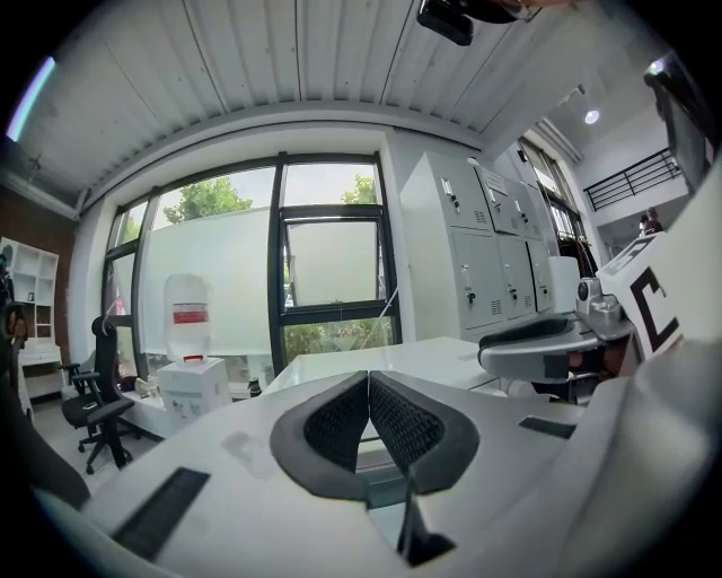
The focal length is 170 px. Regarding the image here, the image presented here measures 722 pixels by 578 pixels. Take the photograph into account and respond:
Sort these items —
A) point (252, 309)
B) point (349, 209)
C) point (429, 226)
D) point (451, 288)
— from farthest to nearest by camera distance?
point (349, 209)
point (252, 309)
point (429, 226)
point (451, 288)

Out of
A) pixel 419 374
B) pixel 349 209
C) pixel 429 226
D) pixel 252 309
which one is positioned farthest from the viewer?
pixel 349 209

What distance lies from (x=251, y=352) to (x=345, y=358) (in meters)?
1.224

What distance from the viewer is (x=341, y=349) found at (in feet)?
4.333

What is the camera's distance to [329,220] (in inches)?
54.27

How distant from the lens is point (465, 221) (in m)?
0.690

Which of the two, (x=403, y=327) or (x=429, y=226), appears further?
(x=403, y=327)

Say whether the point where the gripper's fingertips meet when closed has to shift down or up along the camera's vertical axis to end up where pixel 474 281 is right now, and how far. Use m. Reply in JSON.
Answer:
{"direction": "up", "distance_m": 0.082}

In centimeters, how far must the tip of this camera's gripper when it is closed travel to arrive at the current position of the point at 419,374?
16.4

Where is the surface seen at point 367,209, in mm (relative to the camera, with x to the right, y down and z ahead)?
(27, -675, 1379)

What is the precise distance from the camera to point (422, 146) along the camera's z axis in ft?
4.149

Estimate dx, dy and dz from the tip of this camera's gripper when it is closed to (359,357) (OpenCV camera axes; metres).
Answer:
(-0.018, 0.099, 0.252)

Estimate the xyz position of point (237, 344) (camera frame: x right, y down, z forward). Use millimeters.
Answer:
(-1007, 451, 1141)

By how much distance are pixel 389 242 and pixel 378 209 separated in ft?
1.067

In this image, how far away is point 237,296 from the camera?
115.8 cm

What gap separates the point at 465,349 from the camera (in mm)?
312

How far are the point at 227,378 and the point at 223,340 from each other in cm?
46.1

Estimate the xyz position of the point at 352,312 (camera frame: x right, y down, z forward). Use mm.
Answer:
(-85, 178, 1257)

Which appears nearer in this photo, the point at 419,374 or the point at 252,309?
the point at 419,374

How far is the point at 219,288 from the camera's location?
44.56 inches

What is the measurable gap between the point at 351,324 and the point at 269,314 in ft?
2.030

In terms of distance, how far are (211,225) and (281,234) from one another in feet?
2.367

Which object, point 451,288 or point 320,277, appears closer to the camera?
point 451,288

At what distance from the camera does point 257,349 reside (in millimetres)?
1172

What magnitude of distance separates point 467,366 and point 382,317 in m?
1.157

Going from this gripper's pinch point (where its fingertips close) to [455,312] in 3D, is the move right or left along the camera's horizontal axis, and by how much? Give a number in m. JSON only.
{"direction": "right", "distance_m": 0.366}

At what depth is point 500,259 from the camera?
27.63 inches
